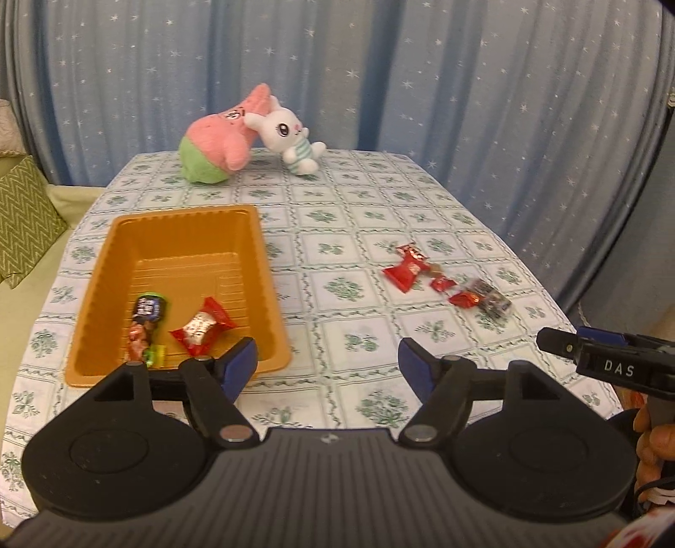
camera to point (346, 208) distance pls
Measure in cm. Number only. 58.4
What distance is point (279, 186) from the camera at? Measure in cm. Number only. 62.5
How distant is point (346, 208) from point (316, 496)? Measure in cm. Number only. 56.1
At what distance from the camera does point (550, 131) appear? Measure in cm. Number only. 84.1
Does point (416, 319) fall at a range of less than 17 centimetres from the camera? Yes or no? No.
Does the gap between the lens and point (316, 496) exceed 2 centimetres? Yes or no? Yes.
